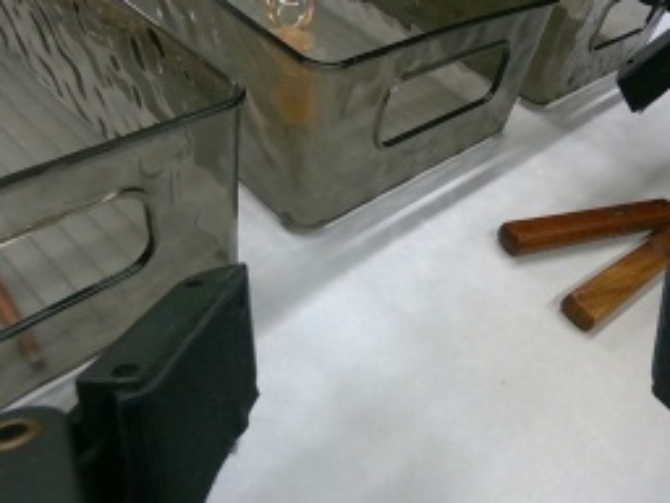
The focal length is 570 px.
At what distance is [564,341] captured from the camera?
0.213m

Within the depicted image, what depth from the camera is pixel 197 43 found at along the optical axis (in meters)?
0.224

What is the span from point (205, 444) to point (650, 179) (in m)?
0.300

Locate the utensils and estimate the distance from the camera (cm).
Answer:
(587, 223), 24.6 cm

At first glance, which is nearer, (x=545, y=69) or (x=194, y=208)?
(x=194, y=208)

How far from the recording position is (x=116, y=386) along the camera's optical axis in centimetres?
6.8

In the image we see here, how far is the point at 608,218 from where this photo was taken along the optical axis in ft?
0.819

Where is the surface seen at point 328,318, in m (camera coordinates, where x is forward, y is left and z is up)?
(0.210, 0.002, -0.024)

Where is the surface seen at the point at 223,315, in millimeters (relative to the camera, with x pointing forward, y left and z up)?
(88, 16, -10)

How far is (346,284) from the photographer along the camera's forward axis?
0.728 feet

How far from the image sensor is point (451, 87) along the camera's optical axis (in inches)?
12.87

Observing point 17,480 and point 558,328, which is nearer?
point 17,480

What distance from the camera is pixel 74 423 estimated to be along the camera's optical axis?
70 mm

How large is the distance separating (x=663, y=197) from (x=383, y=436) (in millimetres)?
192

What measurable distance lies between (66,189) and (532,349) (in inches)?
6.37

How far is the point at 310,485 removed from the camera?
0.167 metres

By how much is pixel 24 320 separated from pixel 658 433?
0.203m

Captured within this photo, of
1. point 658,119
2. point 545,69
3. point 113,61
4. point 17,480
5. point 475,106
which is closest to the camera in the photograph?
point 17,480
